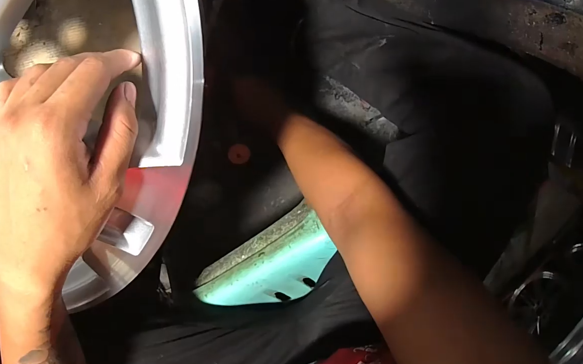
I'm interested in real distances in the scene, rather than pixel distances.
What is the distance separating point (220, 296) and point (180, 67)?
34.7 centimetres

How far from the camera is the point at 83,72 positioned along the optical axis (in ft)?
0.40

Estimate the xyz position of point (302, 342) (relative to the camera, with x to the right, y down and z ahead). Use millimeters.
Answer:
(25, 210, 371)

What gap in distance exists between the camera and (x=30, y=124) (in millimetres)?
101

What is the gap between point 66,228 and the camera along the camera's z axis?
125 millimetres

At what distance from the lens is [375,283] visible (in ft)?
0.75

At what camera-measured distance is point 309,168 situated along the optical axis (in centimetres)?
35.4

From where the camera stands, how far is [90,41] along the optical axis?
0.28 metres

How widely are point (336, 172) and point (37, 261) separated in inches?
10.87

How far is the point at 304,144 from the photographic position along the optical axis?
37.2cm

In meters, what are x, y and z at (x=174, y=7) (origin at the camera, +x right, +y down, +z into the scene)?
(-0.052, -0.088, 0.128)

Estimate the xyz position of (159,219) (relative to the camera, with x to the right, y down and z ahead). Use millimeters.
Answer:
(-85, 25, 187)

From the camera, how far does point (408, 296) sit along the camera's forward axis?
0.676 feet

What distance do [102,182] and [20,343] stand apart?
0.13 meters

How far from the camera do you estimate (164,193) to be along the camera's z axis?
0.18m

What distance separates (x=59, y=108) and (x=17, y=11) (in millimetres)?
93
